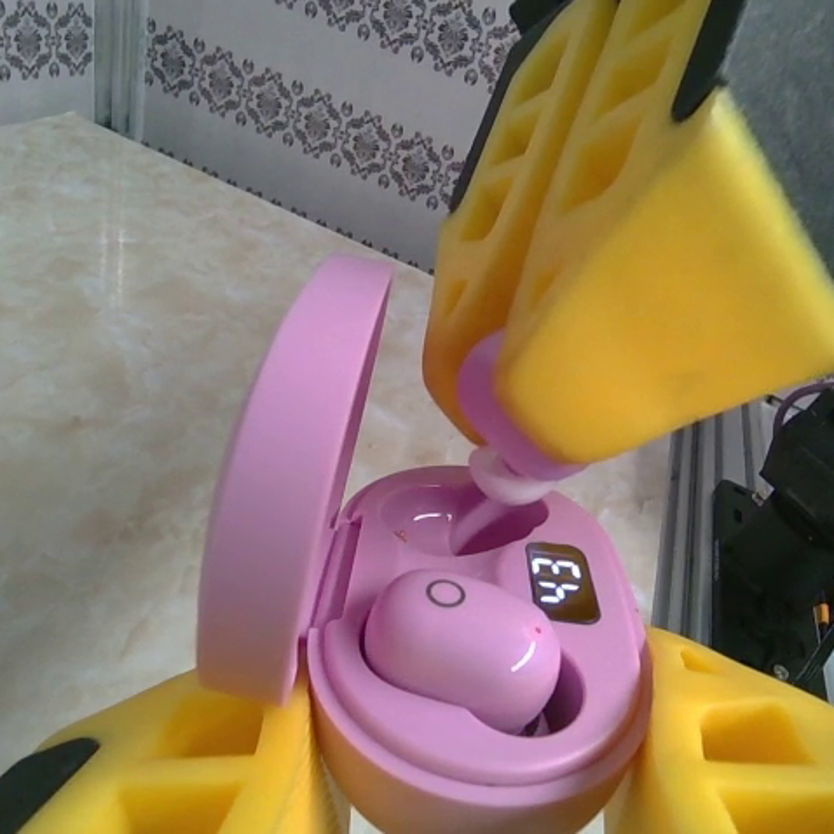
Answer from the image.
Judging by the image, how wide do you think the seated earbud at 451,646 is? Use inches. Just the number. 0.5
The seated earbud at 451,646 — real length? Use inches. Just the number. 0.8
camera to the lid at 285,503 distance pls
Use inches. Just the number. 2.2
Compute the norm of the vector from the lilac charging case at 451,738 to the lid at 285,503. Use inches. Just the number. 1.1
